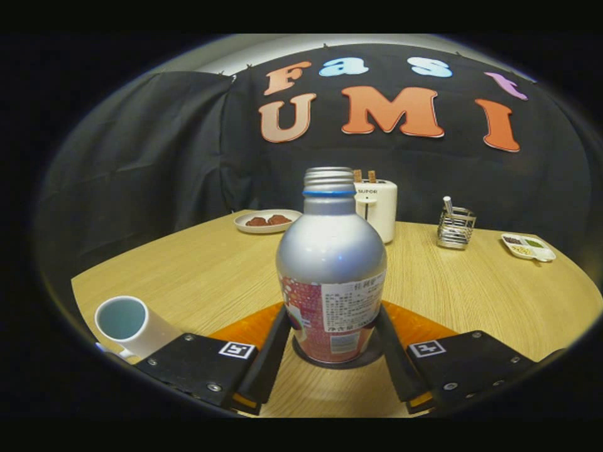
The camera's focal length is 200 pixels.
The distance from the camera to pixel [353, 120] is 676 mm.
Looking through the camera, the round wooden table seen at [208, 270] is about 372 mm away.
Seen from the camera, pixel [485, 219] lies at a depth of 509 mm.
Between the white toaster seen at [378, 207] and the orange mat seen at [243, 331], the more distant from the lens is the white toaster.
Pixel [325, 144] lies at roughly 768 mm from the camera.
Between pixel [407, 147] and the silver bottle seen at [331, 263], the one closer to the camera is the silver bottle seen at [331, 263].
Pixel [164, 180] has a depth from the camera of 824 mm.
